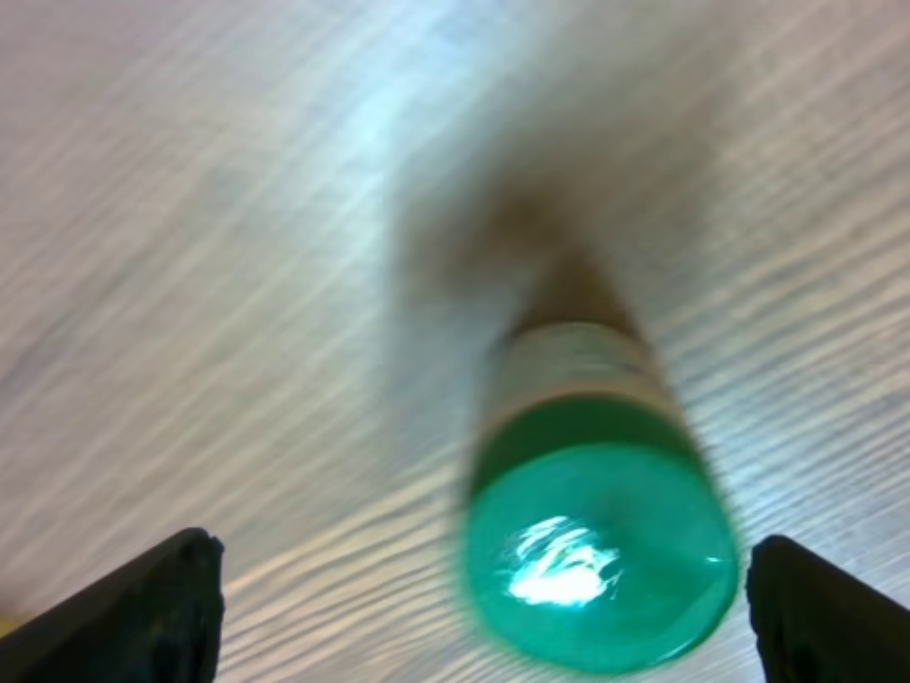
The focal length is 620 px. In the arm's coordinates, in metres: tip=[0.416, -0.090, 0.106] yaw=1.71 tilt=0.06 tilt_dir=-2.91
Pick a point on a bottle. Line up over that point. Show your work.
Bottle: at (600, 543)
Going straight down, the gripper lands at: (500, 423)
Error right in the picture ~ 0.021 m
Error up in the picture ~ -0.018 m
Picture right, in the arm's axes = (cos(yaw), sin(yaw)) = (cos(1.71), sin(1.71)) = (-0.139, 0.990)
Picture up, in the arm's axes = (-sin(yaw), cos(yaw)) = (-0.990, -0.139)
Move = error right * picture right + error up * picture up = 0.021 * (-0.139, 0.990) + (-0.018) * (-0.990, -0.139) = (0.015, 0.023) m
Target = tip + move = (0.416, -0.090) + (0.015, 0.023) = (0.431, -0.067) m
Length of the move = sqrt(0.015**2 + 0.023**2) = 0.027 m
Lined up already (within 0.02 m)? 0.027 >= 0.02, so no
